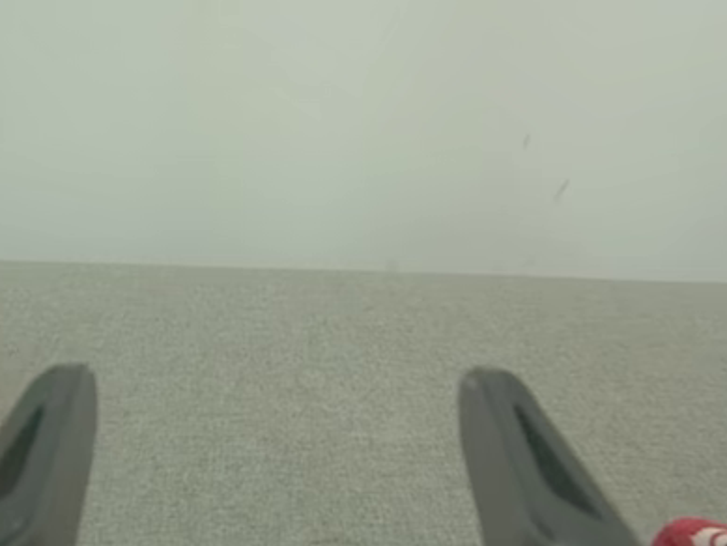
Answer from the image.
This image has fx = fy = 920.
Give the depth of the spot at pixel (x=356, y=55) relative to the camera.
The spot at pixel (x=356, y=55) sits about 0.651 m away.

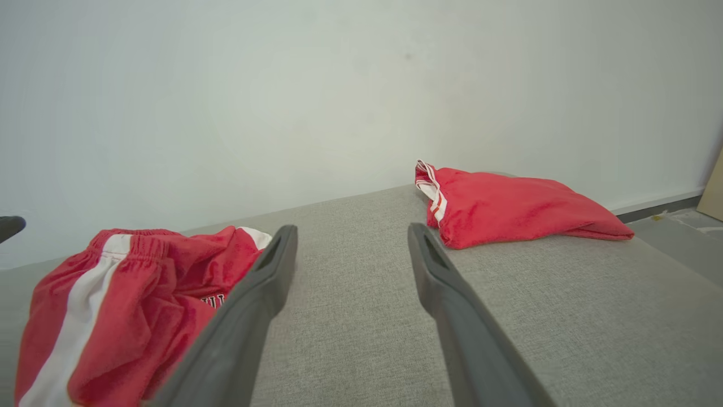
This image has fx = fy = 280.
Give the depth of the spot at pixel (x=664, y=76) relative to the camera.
The spot at pixel (x=664, y=76) sits about 0.613 m away.

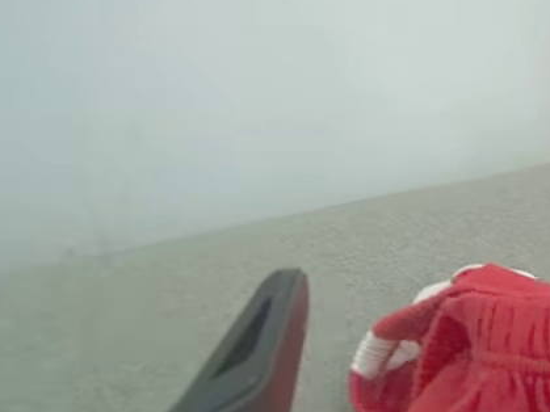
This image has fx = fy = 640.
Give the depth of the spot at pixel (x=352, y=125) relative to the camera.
The spot at pixel (x=352, y=125) sits about 0.579 m away.

